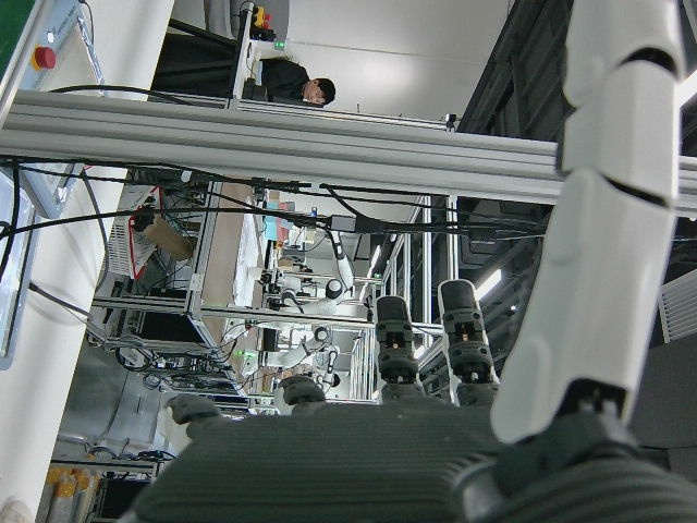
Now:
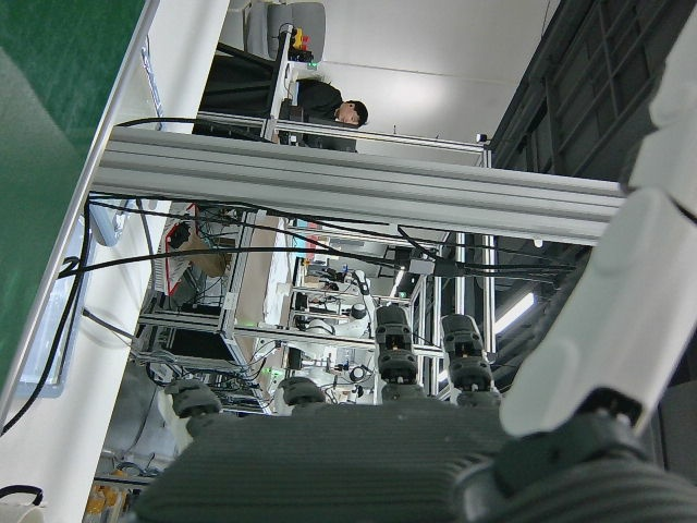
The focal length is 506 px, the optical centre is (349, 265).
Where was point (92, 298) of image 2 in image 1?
[39, 272]
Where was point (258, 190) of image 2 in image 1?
[181, 149]
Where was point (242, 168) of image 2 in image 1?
[165, 128]
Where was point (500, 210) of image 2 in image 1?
[418, 166]
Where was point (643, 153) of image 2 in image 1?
moved
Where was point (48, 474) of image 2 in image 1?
[1, 447]
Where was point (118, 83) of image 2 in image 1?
[22, 37]
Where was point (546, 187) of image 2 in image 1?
[462, 144]
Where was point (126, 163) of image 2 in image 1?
[49, 125]
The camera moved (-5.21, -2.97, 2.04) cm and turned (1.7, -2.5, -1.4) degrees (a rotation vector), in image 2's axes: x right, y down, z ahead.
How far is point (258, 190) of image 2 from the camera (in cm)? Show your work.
In image 1: (181, 149)
Lens distortion: small
Without the rotation = (181, 149) rotated by (-1.7, 2.5, 1.4) degrees = (209, 162)
Shift in x = 209 - 258 = -49 px
Pixels from centre = 209 - 349 = -140 px
Depth = (focal length * move right - pixels from centre * move ahead) / shift = (506 * (-5.21) - (-140) * 2.04) / (-49) = (-2636.26 - (-285.6)) / (-49) = -2350.66 / (-49) = 48.0 cm
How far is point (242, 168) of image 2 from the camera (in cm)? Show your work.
In image 1: (165, 128)
Lens distortion: small
Without the rotation = (165, 128) rotated by (-1.7, 2.5, 1.4) degrees = (194, 142)
Shift in x = 194 - 242 = -48 px
Pixels from centre = 194 - 349 = -155 px
Depth = (focal length * move right - pixels from centre * move ahead) / shift = (506 * (-5.21) - (-155) * 2.04) / (-48) = (-2636.26 - (-316.2)) / (-48) = -2320.06 / (-48) = 48.3 cm
